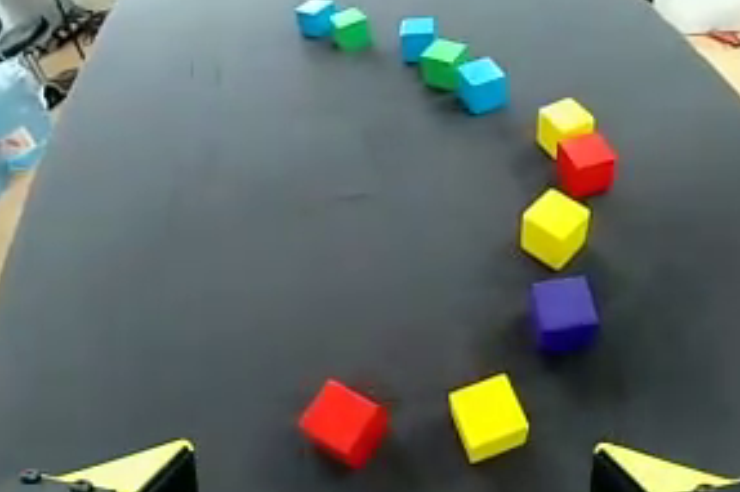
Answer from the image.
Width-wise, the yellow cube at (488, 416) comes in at 1.3 in.
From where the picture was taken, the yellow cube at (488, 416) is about 9.7 in away.
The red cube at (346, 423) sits 10.0 in from the camera.
